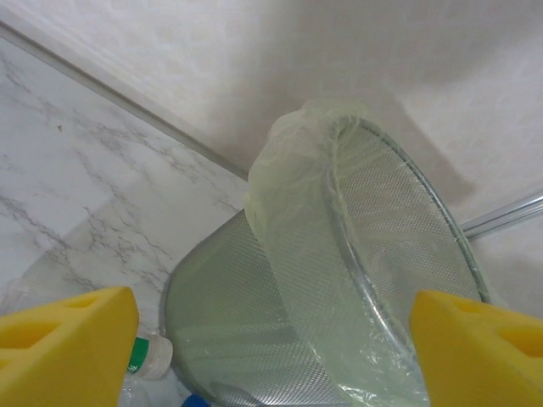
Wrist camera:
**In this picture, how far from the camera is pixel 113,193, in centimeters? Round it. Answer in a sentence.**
Pixel 113,193 sits 42 centimeters from the camera.

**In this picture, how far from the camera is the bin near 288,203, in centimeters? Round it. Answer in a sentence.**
The bin near 288,203 sits 23 centimeters from the camera.

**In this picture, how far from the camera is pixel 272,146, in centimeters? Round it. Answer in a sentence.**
Pixel 272,146 sits 27 centimeters from the camera.

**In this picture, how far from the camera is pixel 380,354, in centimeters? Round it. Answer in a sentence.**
Pixel 380,354 sits 19 centimeters from the camera.

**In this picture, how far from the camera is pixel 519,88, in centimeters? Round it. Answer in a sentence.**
Pixel 519,88 sits 50 centimeters from the camera.

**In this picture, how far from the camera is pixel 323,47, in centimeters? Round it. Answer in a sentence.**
Pixel 323,47 sits 46 centimeters from the camera.

